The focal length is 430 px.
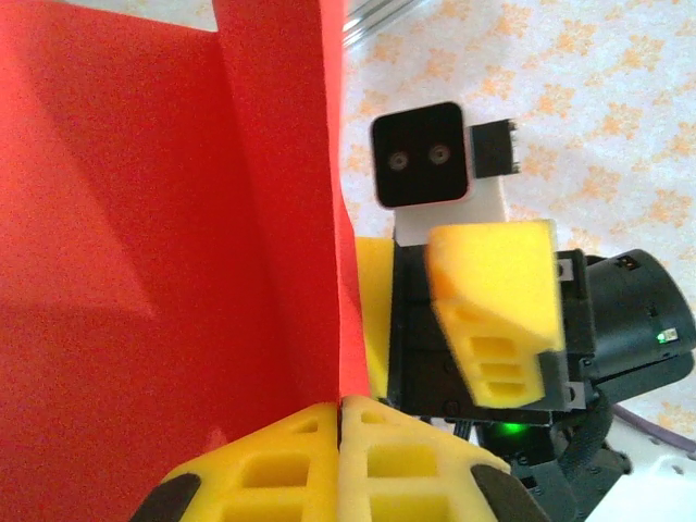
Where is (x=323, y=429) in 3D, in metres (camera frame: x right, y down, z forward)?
(-0.003, 0.030, 0.076)

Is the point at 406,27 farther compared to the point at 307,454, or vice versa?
the point at 406,27

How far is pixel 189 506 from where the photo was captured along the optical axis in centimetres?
5.5

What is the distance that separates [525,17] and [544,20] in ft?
0.09

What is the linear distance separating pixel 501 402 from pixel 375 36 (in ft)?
2.37

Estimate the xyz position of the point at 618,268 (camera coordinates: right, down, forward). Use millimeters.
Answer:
(141, 3, 218)

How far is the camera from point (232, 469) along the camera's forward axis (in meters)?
0.06

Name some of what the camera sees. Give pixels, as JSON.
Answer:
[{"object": "paper plane", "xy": [163, 272]}]

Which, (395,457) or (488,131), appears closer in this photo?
(395,457)

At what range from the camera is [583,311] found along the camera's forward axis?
152mm

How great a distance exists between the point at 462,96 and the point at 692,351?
546 mm

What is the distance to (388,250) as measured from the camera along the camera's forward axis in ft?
0.52

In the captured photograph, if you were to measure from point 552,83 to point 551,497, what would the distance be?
0.59 metres

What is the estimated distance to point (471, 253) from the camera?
97 mm

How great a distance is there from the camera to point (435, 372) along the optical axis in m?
0.16

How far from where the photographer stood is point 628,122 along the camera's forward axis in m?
0.59

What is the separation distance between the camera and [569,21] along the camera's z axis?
0.61 metres
